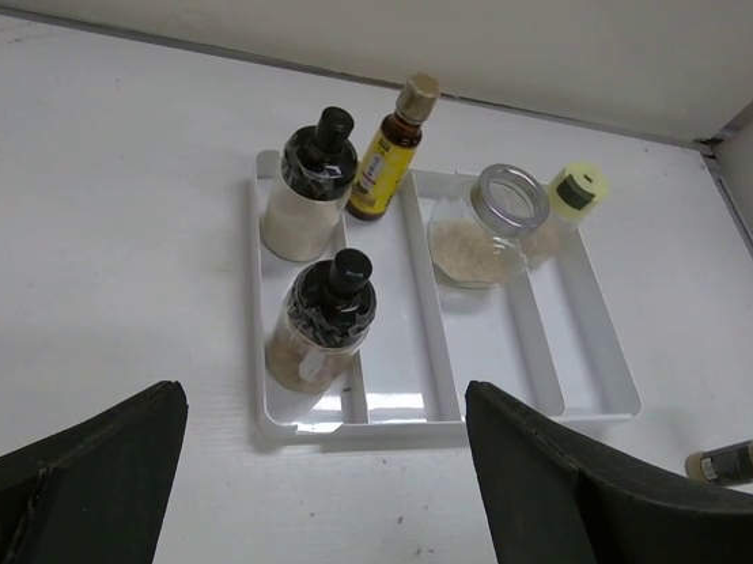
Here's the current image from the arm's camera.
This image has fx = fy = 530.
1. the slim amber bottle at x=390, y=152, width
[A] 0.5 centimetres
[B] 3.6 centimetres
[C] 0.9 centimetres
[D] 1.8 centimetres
B
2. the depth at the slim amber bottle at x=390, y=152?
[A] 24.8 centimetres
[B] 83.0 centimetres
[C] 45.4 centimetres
C
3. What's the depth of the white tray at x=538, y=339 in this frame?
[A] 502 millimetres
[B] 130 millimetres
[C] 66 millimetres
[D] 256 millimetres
A
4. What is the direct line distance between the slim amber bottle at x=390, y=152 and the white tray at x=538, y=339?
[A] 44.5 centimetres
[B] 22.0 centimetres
B
